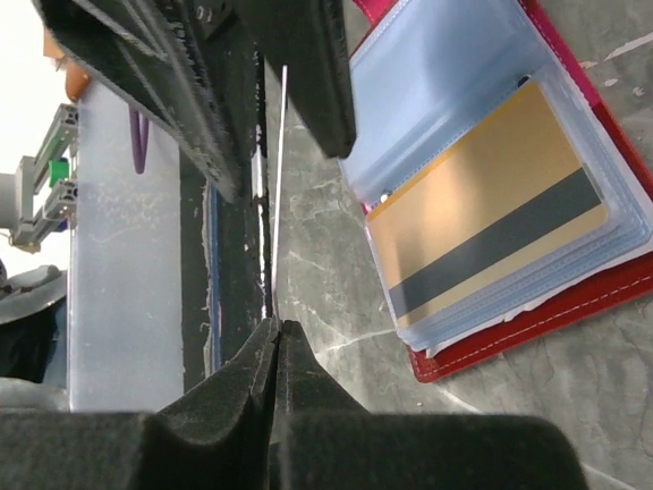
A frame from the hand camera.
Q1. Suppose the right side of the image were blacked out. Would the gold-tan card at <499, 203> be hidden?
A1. yes

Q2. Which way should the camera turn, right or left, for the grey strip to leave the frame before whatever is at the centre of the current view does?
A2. left

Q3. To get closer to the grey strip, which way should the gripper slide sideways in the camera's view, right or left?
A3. right

